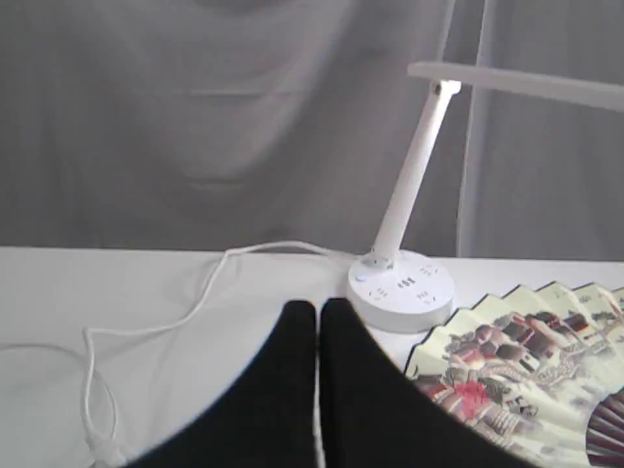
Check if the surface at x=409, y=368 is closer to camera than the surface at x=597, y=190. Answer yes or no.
Yes
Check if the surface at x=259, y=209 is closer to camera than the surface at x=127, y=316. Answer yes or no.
No
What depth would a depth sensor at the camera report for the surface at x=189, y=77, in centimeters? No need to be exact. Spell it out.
One hundred fifty-seven centimetres
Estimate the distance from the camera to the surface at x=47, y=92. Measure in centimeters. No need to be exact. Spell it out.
One hundred fifty-nine centimetres
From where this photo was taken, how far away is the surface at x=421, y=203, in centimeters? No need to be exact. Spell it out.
One hundred sixty-eight centimetres
